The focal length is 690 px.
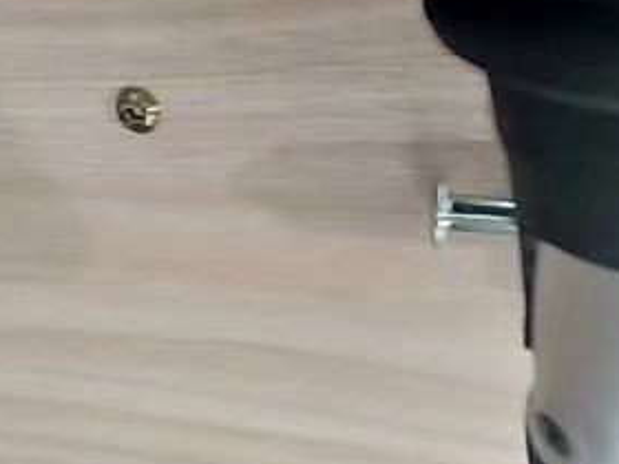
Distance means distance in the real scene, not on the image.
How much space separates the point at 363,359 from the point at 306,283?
0.021 metres

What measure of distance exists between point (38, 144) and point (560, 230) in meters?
0.118

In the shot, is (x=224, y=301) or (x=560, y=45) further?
(x=224, y=301)

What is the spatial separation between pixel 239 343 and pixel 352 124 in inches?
2.39

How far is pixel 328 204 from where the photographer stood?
13.5cm

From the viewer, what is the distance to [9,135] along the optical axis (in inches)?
5.88

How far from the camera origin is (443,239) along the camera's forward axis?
0.130 m

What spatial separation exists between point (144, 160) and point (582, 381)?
3.78 inches

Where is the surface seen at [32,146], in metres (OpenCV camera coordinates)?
(-0.062, -0.019, 0.149)

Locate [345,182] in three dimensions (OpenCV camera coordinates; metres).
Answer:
(0.007, -0.010, 0.132)

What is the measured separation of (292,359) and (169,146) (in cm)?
5.5

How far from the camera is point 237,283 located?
15.1 centimetres

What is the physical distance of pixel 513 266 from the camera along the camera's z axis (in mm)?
127

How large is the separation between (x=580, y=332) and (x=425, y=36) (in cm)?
6.0

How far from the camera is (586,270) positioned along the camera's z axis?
2.65 inches

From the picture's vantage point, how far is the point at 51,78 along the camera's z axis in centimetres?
14.0

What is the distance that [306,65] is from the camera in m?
0.123

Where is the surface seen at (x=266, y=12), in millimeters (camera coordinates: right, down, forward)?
(-8, -39, 121)

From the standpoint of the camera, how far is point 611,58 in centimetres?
5.2
